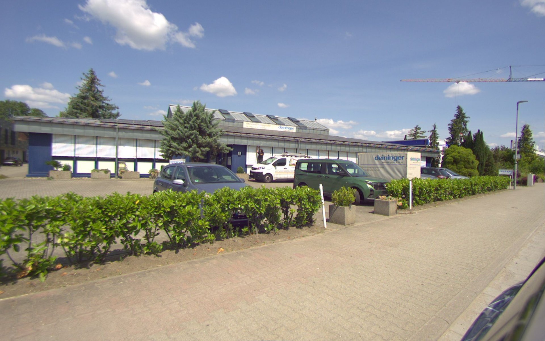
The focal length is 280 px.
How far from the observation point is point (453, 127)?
32.4m

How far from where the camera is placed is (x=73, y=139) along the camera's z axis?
56.3ft

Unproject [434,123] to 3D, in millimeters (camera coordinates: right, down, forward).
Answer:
(20738, -5268, 35319)

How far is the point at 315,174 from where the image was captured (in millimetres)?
12233

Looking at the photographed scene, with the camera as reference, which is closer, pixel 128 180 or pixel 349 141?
pixel 128 180

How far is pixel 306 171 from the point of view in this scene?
1274cm

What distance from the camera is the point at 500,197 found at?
1389cm

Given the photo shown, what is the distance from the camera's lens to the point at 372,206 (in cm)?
1005

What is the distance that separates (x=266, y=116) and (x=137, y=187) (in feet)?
72.7

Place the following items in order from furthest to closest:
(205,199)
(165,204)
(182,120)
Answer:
(182,120) → (205,199) → (165,204)

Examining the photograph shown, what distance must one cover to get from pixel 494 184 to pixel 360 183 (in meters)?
13.3

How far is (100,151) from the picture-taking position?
17797mm

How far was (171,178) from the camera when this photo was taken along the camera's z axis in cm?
745

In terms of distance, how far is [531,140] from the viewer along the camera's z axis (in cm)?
4664

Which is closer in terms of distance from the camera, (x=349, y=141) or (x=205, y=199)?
(x=205, y=199)

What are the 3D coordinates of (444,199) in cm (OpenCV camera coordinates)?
(753, 134, 1211)

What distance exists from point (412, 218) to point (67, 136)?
18883 millimetres

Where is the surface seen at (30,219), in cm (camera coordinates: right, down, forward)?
(-285, 60, 336)

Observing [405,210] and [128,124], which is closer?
[405,210]

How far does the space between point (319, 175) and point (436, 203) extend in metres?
4.69

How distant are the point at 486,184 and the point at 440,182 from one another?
7994mm

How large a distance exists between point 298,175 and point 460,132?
27684 millimetres

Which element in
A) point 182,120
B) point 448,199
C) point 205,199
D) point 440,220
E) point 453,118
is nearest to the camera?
point 205,199
